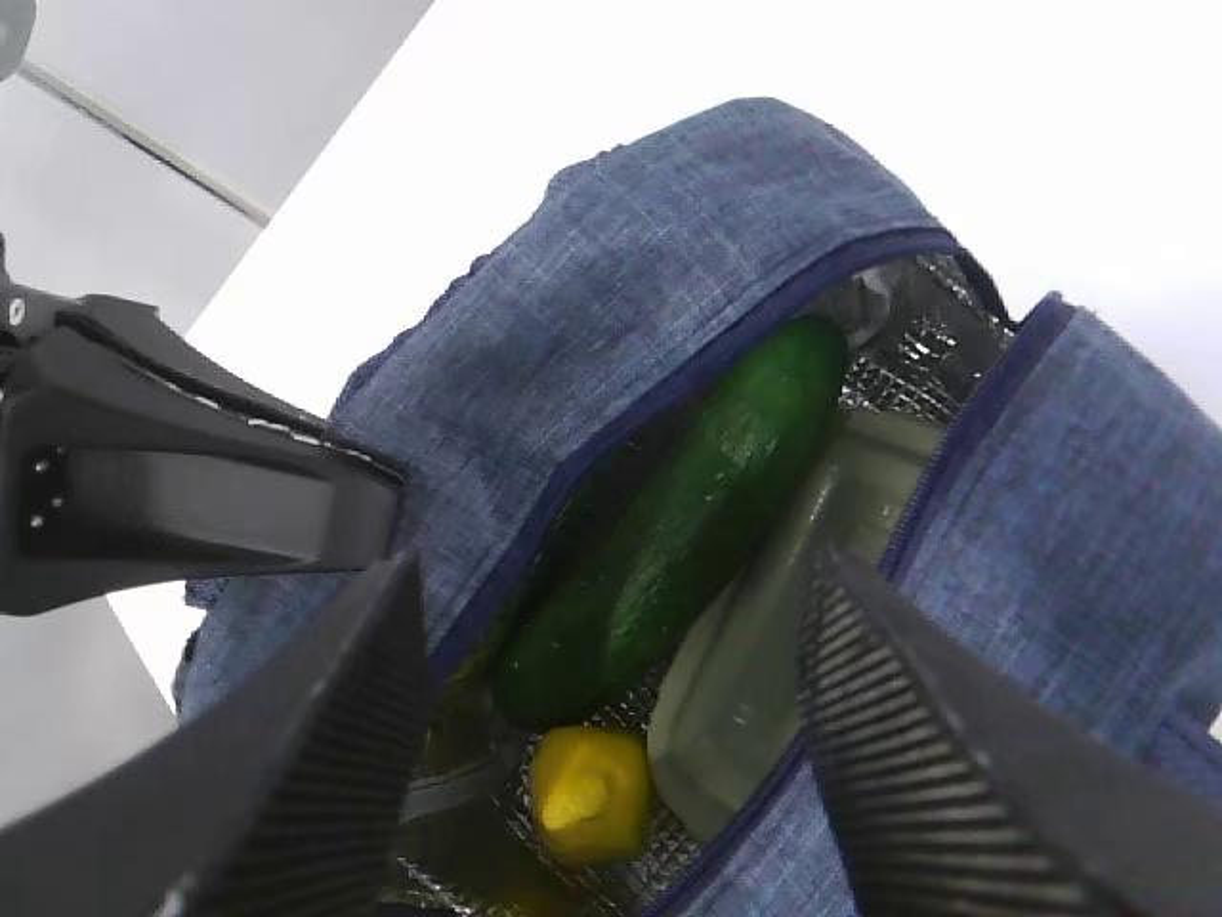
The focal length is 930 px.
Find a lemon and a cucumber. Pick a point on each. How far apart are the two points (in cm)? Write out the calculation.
Lemon: at (577, 788), depth ≈ 23.6 cm
Cucumber: at (669, 526), depth ≈ 21.8 cm
Difference in the image plane ≈ 7.1 cm
Depth difference = 23.6 − 21.8 = 1.8 cm
Total distance = √(difference in the image plane² + depth difference²) = √(7.1² + 1.8²) = 7.3 cm
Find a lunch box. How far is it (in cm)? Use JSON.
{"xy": [764, 640], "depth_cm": 22.2}
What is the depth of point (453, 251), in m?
0.478
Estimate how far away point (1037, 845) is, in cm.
6.3
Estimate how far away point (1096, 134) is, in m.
0.338
